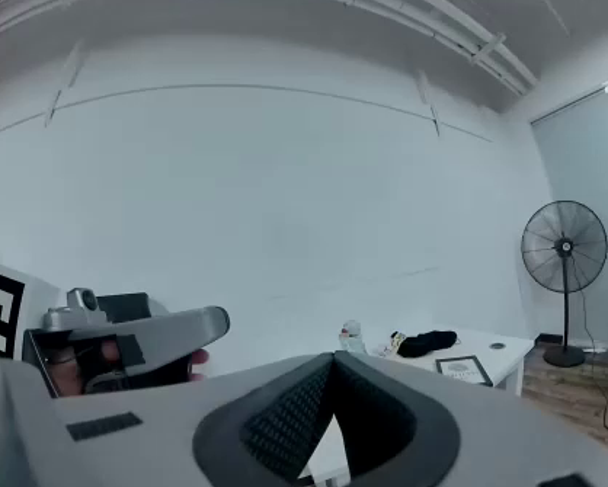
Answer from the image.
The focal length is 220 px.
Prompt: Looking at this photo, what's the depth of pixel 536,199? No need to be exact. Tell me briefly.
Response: Looks like 60 in.

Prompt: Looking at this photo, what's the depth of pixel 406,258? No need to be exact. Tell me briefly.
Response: Looks like 45 in.

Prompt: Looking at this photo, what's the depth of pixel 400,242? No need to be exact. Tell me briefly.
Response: Looks like 45 in.

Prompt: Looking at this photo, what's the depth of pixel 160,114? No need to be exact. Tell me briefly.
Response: Looks like 37 in.

